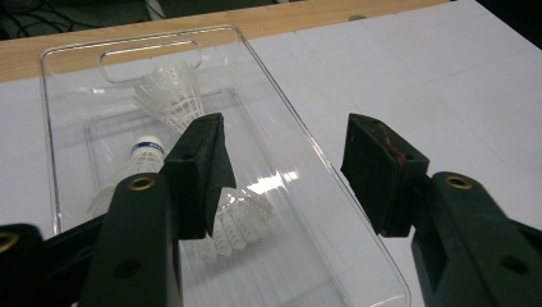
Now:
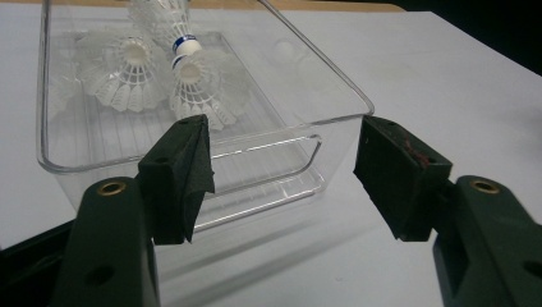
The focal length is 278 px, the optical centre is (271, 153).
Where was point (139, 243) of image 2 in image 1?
on the gripper
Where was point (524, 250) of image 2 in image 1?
on the gripper
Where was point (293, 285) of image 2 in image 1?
out of view
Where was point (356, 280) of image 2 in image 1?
out of view
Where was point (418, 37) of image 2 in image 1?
[456, 47]
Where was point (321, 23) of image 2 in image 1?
[344, 44]
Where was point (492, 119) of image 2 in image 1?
[535, 173]
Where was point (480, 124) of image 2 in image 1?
[520, 184]
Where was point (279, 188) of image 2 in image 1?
out of view
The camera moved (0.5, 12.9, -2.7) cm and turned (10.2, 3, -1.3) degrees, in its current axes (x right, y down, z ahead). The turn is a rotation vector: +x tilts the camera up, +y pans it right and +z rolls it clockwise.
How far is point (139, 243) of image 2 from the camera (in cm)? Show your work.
Same point in image 1: it moves with the camera, so can't triangulate
Depth by eye ≈ 5.6 cm
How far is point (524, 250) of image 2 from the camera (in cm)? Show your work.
Same point in image 1: it moves with the camera, so can't triangulate
Depth by eye ≈ 5.4 cm
